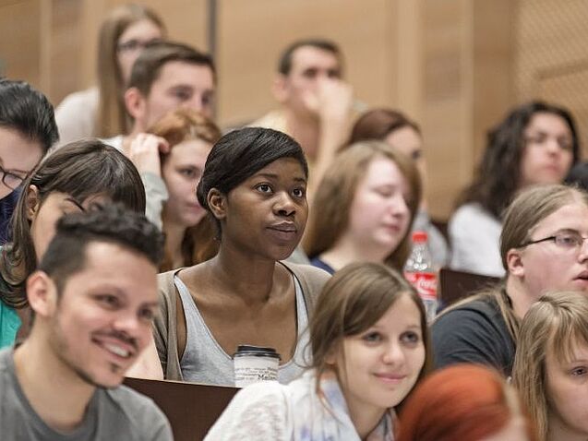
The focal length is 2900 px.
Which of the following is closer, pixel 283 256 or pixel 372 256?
pixel 283 256

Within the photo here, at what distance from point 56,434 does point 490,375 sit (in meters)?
0.64

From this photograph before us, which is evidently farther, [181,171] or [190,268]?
[181,171]

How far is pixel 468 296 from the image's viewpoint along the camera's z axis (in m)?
6.71

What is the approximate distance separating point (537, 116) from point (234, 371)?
162 inches

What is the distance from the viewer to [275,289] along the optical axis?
5.66 metres

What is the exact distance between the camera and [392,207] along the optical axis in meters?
7.65

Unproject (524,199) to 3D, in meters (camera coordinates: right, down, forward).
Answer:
(0.51, -0.05, 6.36)

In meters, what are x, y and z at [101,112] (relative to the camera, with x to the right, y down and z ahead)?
(-0.57, -0.32, 8.63)

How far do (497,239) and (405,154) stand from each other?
837mm

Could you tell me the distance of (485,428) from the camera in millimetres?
3958

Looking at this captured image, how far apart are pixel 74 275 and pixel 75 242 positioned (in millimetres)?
67

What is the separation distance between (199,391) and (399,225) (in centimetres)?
311

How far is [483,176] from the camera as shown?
9290 millimetres

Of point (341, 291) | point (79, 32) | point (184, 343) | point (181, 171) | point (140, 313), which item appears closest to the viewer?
point (140, 313)

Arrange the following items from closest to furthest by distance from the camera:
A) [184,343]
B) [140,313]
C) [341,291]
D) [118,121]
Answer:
1. [140,313]
2. [341,291]
3. [184,343]
4. [118,121]

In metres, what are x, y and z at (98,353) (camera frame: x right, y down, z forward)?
(-0.25, 0.17, 3.77)

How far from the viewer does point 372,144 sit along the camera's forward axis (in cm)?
799

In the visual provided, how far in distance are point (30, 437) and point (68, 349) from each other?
0.42 feet

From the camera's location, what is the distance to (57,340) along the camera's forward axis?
3809 mm

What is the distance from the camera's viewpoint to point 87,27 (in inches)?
517

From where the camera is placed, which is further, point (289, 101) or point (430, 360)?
point (289, 101)

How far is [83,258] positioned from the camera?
382 centimetres
